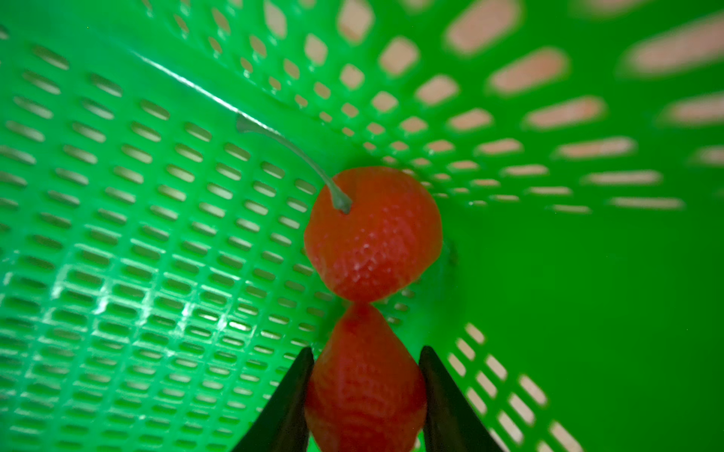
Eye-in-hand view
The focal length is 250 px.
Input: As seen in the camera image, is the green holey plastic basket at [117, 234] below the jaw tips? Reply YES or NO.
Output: NO
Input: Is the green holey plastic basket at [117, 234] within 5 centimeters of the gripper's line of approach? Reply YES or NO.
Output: NO
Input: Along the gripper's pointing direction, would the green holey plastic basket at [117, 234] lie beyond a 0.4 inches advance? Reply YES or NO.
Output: YES
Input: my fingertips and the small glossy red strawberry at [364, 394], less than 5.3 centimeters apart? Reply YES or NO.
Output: YES
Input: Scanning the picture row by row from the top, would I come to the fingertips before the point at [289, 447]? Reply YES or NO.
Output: YES
